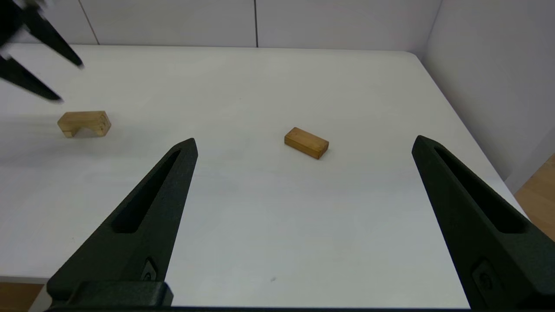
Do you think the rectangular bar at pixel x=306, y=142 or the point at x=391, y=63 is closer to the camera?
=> rectangular bar at pixel x=306, y=142
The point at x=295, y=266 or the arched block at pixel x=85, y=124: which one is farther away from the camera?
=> arched block at pixel x=85, y=124
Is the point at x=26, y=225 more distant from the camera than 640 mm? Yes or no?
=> no
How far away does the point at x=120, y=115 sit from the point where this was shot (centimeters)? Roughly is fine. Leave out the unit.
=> 47
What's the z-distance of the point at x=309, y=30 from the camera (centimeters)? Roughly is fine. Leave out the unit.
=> 64
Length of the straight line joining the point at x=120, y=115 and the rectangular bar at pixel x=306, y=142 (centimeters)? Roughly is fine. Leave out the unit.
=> 32
